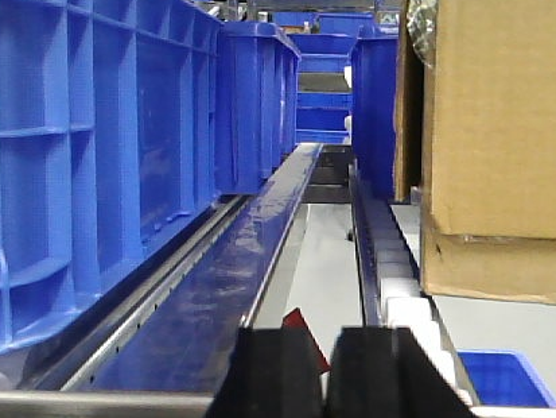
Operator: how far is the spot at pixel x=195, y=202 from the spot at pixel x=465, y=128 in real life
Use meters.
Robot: 0.265 meters.
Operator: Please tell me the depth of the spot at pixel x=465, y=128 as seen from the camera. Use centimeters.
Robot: 32.1 centimeters.
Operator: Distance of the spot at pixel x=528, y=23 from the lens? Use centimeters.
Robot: 30.9 centimeters.
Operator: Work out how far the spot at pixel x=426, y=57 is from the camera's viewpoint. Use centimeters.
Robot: 32.4 centimeters.
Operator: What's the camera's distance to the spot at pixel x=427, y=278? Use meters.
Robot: 0.349 meters.
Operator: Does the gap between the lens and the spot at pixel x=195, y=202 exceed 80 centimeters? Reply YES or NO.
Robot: NO.
